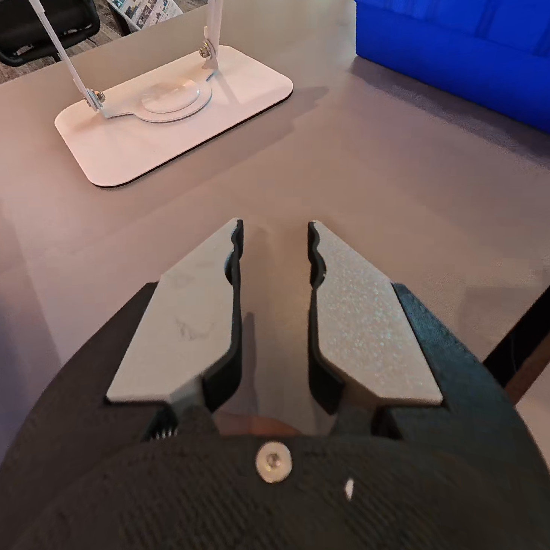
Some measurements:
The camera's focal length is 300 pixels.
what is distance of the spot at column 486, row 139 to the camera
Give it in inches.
Somewhere near 9.5 in.
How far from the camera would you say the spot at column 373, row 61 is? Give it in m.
0.314 m from the camera.
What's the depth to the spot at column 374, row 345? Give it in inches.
Maybe 3.0 in.
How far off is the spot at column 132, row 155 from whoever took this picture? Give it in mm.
Maybe 273 mm.
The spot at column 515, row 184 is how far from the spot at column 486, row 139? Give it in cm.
~5.4 cm
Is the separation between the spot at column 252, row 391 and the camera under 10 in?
Yes.
